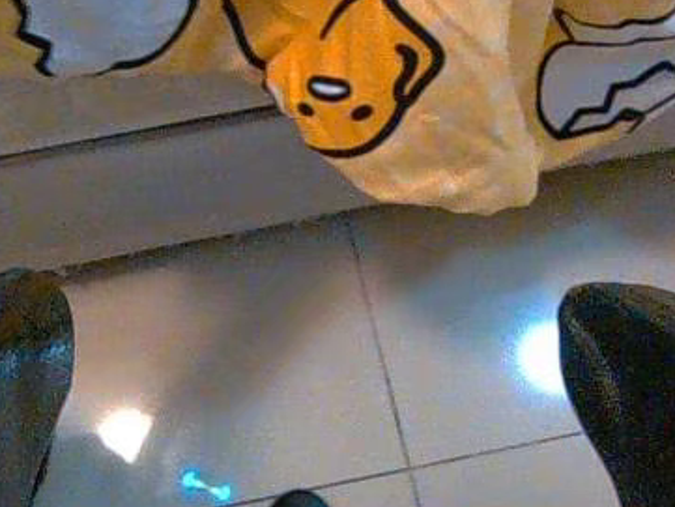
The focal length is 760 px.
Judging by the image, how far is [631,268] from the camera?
2.517ft

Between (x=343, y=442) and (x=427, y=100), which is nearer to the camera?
(x=427, y=100)

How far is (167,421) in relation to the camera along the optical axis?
0.687m

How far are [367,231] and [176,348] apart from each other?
216mm

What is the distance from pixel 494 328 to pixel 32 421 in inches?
26.62

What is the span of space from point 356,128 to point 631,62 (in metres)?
0.189

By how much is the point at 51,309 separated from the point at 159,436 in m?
0.625

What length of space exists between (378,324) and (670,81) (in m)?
0.338

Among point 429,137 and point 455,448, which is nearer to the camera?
point 429,137

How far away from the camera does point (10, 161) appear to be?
532mm

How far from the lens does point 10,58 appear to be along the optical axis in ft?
1.203

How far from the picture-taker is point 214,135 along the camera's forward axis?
538mm

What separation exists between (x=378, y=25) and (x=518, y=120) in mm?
86

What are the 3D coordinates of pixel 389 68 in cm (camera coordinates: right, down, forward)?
(2.4, -8.7, 36.2)

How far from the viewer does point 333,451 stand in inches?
27.13

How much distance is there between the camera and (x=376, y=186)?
42.7 cm

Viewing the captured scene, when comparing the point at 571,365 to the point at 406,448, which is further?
the point at 406,448

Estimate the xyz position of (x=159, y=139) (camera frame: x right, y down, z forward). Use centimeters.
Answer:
(-12.7, -8.1, 53.2)

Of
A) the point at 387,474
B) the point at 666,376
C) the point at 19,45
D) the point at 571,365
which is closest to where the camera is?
the point at 666,376

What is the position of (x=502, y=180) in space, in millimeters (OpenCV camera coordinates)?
(85, -38, 408)

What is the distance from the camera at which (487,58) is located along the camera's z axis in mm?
345

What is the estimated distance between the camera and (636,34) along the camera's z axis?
448 millimetres

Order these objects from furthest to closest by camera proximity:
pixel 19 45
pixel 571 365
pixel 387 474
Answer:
pixel 387 474
pixel 19 45
pixel 571 365
